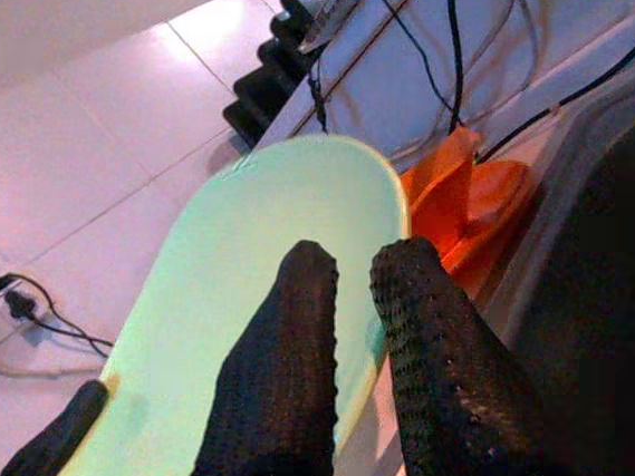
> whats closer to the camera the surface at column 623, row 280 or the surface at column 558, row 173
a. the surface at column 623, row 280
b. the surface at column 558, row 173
a
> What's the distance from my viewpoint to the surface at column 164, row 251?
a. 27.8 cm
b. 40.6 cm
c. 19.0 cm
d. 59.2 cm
a
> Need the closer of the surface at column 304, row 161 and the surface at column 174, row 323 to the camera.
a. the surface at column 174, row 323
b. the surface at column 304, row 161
b
